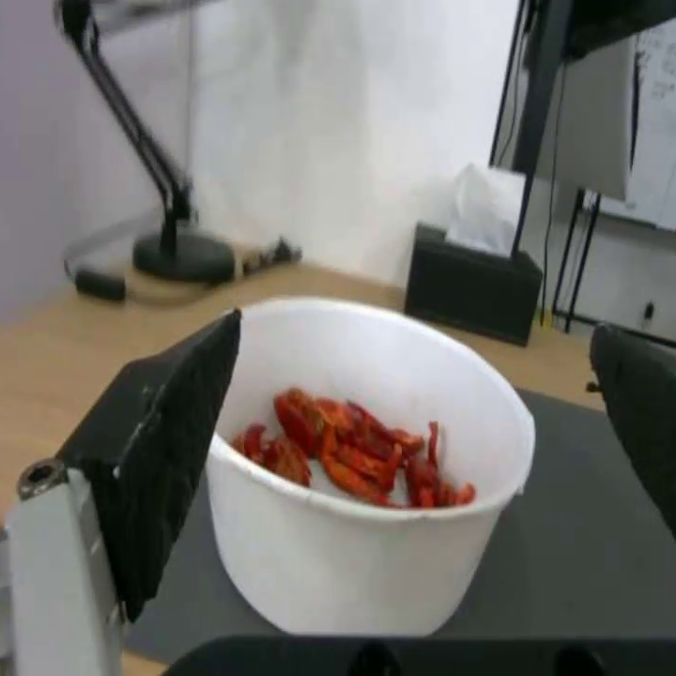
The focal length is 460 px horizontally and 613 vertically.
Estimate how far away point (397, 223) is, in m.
0.816
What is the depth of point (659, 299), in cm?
280.7
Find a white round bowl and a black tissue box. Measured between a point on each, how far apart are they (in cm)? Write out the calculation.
White round bowl: pixel (324, 561), depth ≈ 23.7 cm
Black tissue box: pixel (462, 287), depth ≈ 71.0 cm
Offset in the image plane ≈ 21.9 cm
Depth offset = 71.0 − 23.7 = 47.3 cm
Distance = √(offset in the image plane² + depth offset²) = √(21.9² + 47.3²) = 52.1 cm
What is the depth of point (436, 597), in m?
0.272
